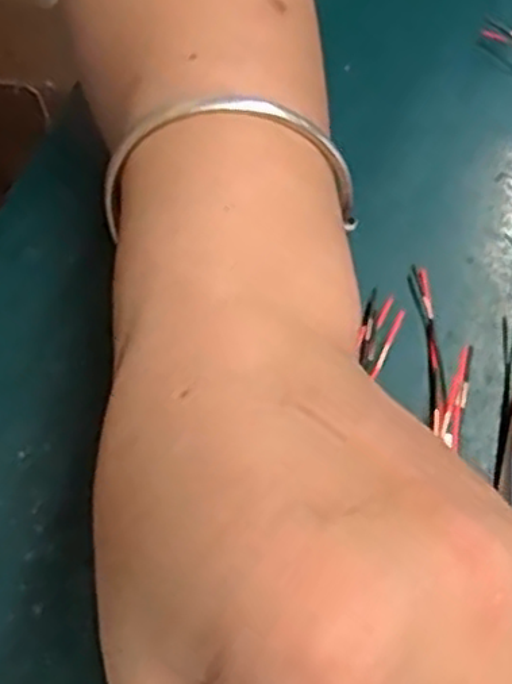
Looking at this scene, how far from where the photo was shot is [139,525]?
14.1cm

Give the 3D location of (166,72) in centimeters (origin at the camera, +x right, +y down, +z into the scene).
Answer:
(-2.3, -7.2, 21.9)

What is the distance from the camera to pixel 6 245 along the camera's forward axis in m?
0.280

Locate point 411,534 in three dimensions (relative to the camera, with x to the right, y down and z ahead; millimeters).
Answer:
(23, 28, 126)

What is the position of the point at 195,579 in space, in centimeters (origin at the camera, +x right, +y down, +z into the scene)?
(-0.8, 3.3, 12.7)

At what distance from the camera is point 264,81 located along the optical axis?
217 mm

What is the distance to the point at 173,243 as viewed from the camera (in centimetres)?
18.3

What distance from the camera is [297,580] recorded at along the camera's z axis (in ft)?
0.390

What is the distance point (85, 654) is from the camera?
0.213 m

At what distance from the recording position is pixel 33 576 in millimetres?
223

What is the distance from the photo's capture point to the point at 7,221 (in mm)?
285

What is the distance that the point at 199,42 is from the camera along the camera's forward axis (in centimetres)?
21.7
